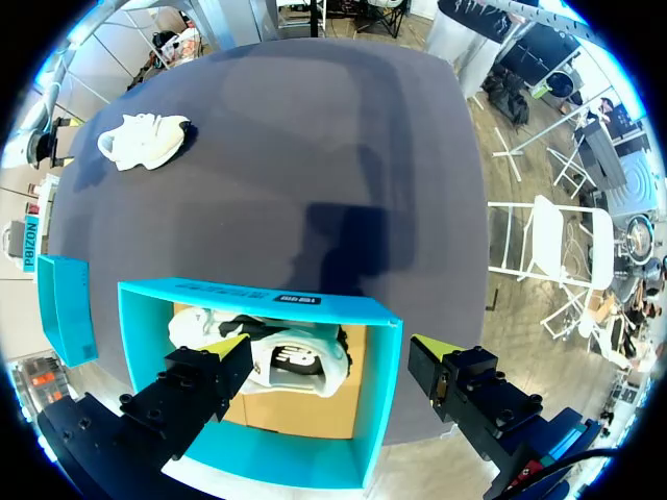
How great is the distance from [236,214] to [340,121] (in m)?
0.25

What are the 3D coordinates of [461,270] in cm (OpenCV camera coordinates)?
(23.2, 2.7, 34.7)

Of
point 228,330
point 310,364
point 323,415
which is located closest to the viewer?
point 228,330

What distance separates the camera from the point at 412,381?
0.33 meters

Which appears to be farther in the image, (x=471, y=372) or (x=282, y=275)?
(x=282, y=275)

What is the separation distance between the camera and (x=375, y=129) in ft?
1.17

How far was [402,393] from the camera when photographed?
1.092 ft

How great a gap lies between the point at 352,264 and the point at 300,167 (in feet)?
0.61

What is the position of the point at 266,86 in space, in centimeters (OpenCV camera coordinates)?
(-14.2, -36.4, 35.9)

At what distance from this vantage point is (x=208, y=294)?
236 mm

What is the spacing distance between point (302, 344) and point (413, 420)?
1.018 feet

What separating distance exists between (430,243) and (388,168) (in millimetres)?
149

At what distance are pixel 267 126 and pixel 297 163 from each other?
0.11 metres

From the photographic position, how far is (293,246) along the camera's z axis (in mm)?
344

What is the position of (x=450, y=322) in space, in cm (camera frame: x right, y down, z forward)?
(21.3, 12.1, 34.2)

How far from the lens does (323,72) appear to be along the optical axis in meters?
0.36

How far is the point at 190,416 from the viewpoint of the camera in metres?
0.04

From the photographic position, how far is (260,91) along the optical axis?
14.10 inches

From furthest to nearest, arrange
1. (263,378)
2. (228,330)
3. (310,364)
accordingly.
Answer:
(310,364) → (228,330) → (263,378)

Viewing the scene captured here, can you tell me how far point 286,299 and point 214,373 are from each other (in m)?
0.20

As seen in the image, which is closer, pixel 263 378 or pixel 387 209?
pixel 263 378

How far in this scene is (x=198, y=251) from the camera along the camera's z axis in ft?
1.12
